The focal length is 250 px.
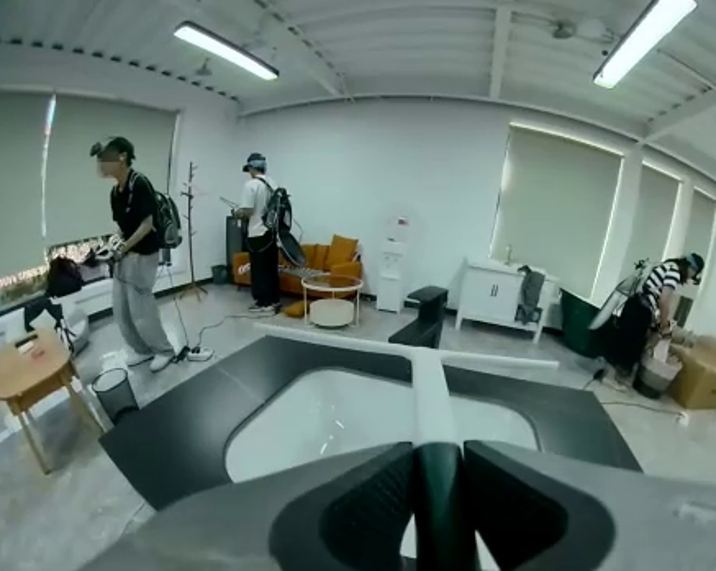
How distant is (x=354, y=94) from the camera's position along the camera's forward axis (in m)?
2.727

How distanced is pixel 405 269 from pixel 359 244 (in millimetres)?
676

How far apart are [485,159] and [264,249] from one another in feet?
8.606

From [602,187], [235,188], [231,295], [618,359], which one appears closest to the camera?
[618,359]

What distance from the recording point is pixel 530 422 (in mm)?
303

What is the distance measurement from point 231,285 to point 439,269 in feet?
9.688

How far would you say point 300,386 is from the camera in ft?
1.495

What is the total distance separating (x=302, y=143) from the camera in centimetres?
329.9

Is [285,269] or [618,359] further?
[285,269]

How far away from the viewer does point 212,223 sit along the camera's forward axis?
3.674 meters

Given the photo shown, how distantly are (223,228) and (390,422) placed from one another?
4210 mm

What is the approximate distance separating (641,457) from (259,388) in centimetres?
204.1

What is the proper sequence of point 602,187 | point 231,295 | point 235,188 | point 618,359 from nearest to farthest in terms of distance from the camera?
point 618,359
point 602,187
point 231,295
point 235,188

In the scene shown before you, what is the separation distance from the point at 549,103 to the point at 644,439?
10.660 ft

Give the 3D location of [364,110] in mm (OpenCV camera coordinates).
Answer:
(-28, -2200, 2887)

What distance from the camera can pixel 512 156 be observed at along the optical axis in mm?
2336

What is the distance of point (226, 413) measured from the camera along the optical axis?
0.369 m

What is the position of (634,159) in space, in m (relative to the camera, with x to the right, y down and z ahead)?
(3.049, -1.697, 1.619)

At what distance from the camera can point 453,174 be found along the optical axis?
2625 mm

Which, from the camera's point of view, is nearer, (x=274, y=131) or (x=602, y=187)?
(x=602, y=187)

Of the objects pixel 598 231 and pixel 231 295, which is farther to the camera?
pixel 231 295

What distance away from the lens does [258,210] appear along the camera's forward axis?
102.48 inches

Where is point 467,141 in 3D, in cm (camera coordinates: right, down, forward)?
(115.0, -170.7, 248.4)
